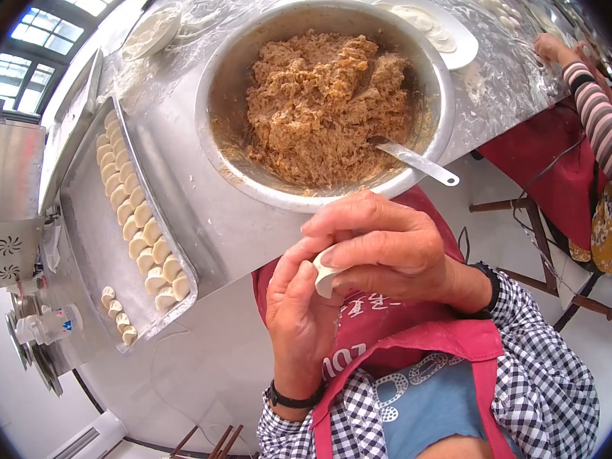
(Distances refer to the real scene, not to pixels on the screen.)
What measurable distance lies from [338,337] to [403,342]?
11.7 centimetres

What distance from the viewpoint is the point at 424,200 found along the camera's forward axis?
14.22 inches

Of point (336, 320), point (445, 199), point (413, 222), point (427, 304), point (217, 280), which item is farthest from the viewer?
point (445, 199)

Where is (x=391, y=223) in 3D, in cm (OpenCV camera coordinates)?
(5.7, -0.4, 14.9)

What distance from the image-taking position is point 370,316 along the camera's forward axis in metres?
0.258

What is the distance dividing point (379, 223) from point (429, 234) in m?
0.036

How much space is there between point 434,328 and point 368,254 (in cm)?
10.6

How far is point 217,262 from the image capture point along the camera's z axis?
12.83 inches

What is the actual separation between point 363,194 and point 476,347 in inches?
6.67

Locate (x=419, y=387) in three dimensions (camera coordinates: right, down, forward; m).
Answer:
(0.107, 0.147, 0.164)

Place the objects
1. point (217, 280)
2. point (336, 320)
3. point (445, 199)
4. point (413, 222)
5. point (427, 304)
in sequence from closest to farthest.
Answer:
1. point (413, 222)
2. point (336, 320)
3. point (427, 304)
4. point (217, 280)
5. point (445, 199)

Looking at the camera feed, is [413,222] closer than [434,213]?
Yes

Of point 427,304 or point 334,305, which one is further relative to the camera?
point 427,304

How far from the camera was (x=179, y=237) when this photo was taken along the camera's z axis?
0.334 m

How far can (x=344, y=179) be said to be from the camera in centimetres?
27.0

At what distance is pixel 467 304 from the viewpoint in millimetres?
187

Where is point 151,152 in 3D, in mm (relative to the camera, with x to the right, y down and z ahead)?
(-284, -144, 349)

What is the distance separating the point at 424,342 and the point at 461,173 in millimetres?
855

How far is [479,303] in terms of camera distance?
7.47 inches

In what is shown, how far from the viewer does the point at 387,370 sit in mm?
206

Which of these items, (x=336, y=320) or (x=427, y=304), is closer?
(x=336, y=320)

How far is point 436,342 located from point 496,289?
0.123 meters

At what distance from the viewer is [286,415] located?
221 millimetres
